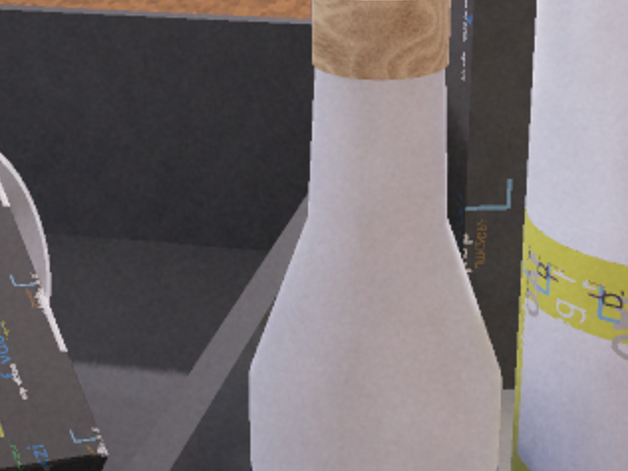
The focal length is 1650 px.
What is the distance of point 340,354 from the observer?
0.365 metres

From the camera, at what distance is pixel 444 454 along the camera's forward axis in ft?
1.215

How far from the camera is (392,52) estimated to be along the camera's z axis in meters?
0.349

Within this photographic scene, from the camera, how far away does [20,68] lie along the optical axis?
82.3 centimetres

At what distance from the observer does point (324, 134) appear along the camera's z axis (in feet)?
1.186

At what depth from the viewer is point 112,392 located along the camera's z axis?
68.1 centimetres

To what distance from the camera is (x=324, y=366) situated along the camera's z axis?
0.366 m

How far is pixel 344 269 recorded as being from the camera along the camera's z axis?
1.197ft

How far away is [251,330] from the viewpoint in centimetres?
45.6
